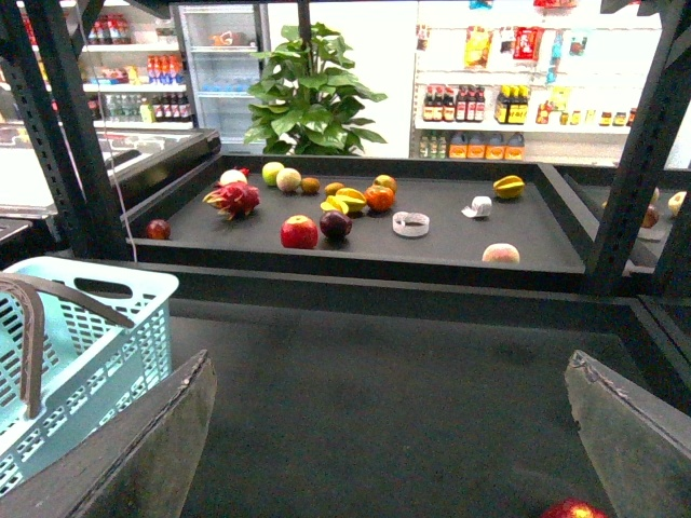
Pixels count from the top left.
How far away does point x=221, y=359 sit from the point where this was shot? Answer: 752 mm.
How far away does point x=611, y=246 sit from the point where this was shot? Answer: 752 mm.
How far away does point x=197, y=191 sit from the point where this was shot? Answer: 1452 mm.
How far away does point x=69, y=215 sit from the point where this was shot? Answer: 892 mm.
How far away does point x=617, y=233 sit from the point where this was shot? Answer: 738 mm.
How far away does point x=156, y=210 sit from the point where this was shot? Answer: 1222 mm.
